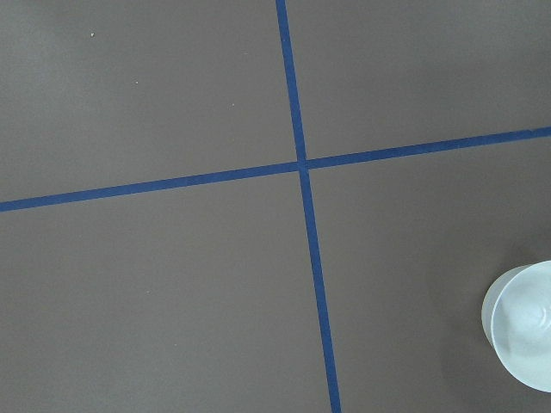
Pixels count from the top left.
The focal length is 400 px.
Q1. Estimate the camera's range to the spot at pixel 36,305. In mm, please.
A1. approx. 423 millimetres

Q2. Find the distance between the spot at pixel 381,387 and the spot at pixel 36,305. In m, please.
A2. approx. 0.371 metres

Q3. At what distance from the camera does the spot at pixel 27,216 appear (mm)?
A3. approx. 425 millimetres

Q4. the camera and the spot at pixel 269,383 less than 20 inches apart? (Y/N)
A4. Y

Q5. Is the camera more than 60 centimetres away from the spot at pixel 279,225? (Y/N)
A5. N

